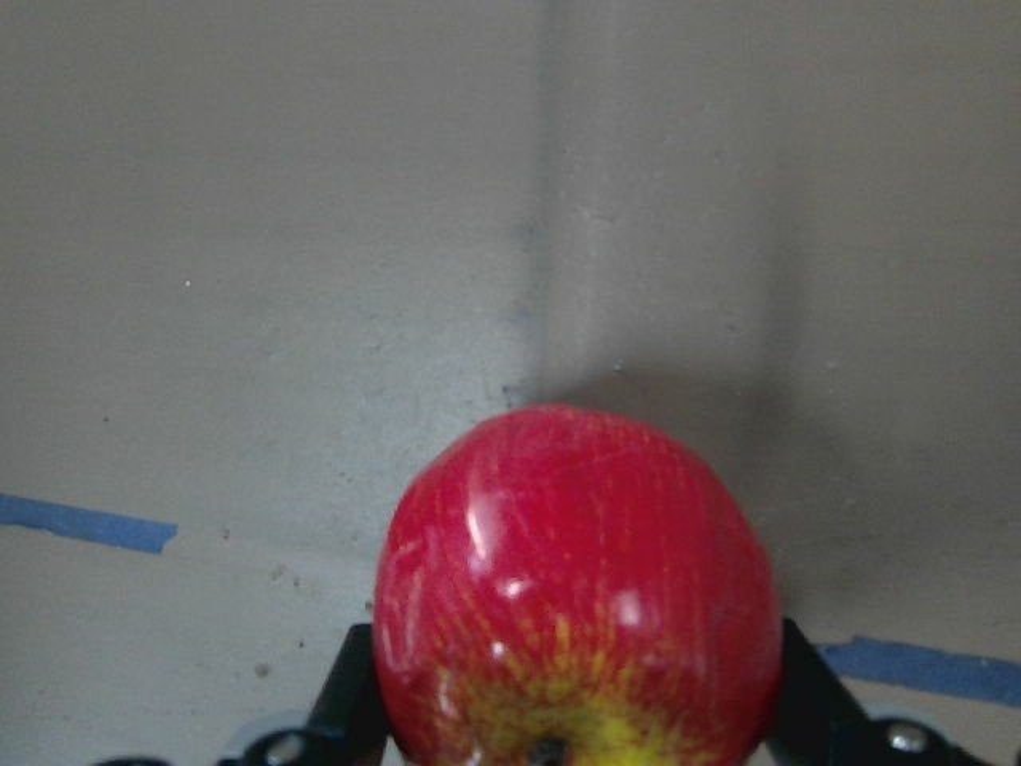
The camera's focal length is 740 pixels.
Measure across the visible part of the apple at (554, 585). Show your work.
True size ≈ 6.9 cm
Edge pixels: (377, 585), (774, 585)
Size in the image = 774 − 377 = 397 px
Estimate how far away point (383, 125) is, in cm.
18.1
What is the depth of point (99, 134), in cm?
20.6
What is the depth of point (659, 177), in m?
0.164
